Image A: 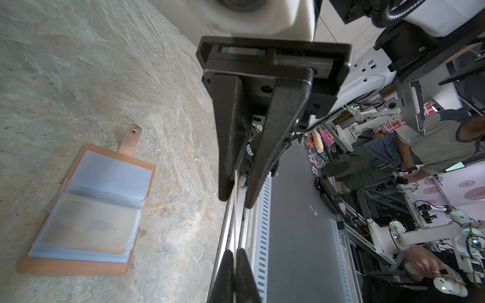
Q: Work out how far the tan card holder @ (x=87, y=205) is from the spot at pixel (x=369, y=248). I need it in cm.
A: 100.9 cm
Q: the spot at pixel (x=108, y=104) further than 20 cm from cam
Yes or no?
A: yes
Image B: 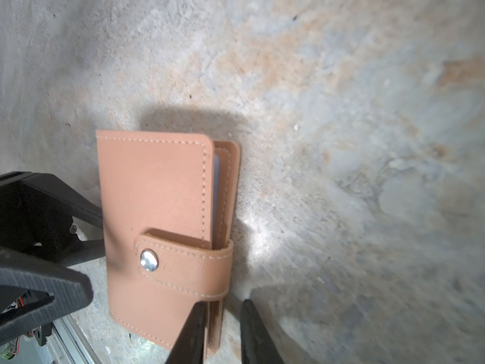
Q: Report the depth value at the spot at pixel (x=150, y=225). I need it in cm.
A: Maybe 8.8 cm.
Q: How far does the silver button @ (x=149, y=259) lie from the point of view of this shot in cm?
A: Approximately 8.5 cm.
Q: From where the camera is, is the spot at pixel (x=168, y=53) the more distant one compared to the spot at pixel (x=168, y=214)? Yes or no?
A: yes
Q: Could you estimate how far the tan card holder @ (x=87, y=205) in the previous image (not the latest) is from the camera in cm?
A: 22.5 cm or so.
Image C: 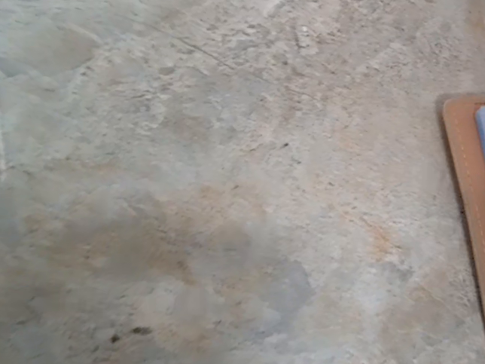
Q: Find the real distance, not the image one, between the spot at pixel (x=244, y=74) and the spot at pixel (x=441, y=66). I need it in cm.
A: The distance is about 8.3 cm.
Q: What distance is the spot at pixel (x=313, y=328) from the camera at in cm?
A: The spot at pixel (x=313, y=328) sits about 14.8 cm away.
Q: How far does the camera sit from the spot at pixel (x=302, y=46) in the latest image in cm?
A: 16.1 cm, roughly.
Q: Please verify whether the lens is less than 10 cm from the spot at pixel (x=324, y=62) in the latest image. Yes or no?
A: no
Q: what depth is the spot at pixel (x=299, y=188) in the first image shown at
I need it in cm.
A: Roughly 60.8 cm from the viewpoint.
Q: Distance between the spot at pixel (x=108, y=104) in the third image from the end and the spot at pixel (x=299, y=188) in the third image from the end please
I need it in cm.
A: The distance is about 58.4 cm.
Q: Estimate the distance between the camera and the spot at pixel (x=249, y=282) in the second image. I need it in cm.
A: I'd say 9.1 cm.
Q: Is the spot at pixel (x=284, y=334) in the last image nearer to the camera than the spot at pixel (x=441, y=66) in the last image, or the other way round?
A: That's the spot at pixel (x=284, y=334) in the last image.
